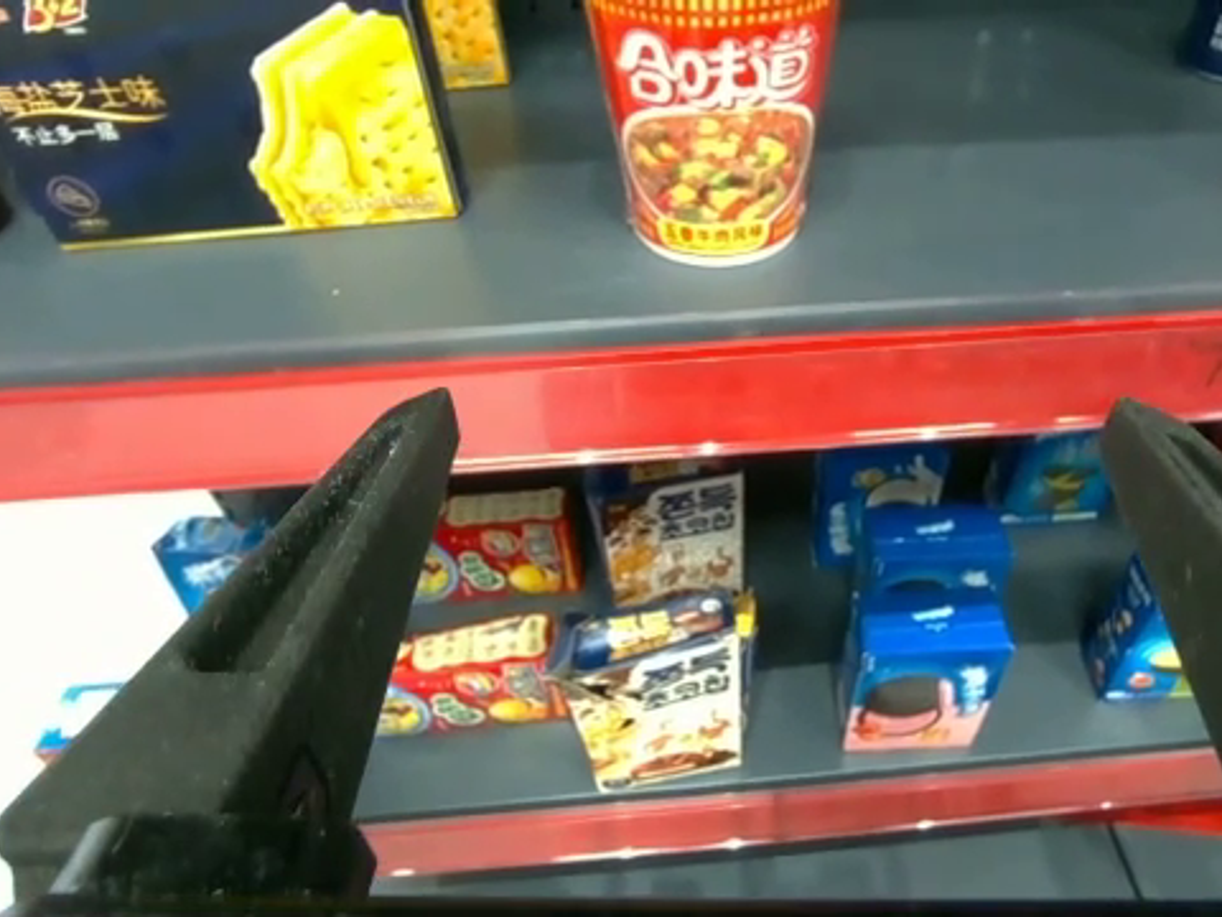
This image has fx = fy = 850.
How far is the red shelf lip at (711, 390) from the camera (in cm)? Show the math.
Actual size ≈ 4.0 cm
Edges: (708, 341), (716, 451)
Apparent size = √((716 − 708)² + (451 − 341)²) = 110 px
Distance = focal length × actual size ÷ apparent size = 850 × 4.0 ÷ 110 = 30.9 cm
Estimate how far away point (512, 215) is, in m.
0.347
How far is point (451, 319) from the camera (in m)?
0.297
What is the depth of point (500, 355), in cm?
29.1
